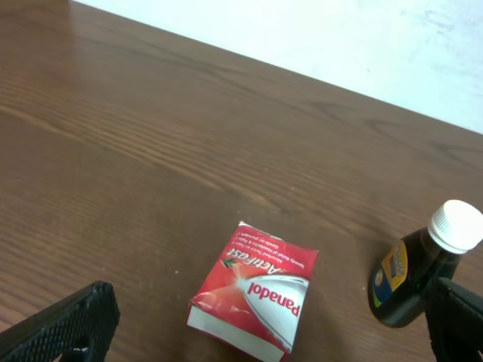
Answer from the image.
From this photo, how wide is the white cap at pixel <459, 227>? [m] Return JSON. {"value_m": 0.030}
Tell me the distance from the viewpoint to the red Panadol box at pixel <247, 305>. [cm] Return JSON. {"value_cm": 21.6}
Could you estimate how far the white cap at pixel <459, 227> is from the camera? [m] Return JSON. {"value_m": 0.203}
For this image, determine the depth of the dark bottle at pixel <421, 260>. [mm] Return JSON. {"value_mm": 223}
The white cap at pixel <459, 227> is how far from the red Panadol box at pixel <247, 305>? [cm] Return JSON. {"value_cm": 14.4}
